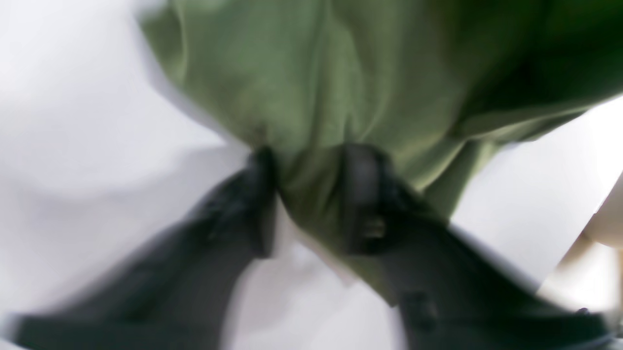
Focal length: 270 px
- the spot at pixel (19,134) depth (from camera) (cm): 10.0
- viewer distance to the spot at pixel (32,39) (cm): 10.0
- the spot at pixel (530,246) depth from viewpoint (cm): 18.0
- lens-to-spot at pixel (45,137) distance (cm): 10.4
